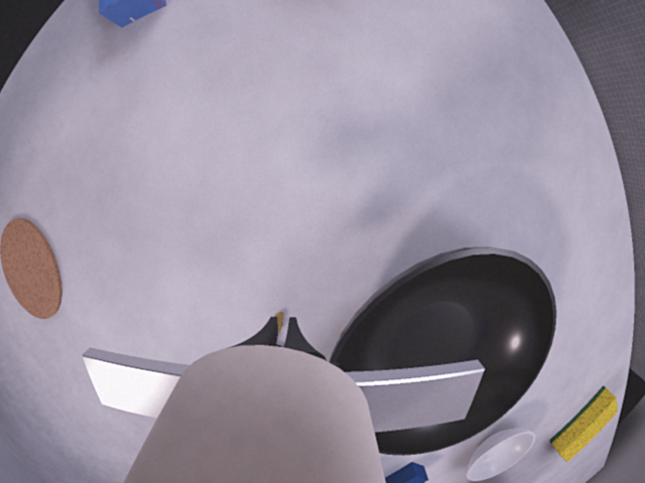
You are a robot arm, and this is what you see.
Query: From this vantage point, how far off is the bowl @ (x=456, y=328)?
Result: 18 cm
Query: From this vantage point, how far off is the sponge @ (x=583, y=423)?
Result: 22 cm
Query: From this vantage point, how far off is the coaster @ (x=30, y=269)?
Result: 15 cm
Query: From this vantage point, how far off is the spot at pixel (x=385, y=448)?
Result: 16 cm
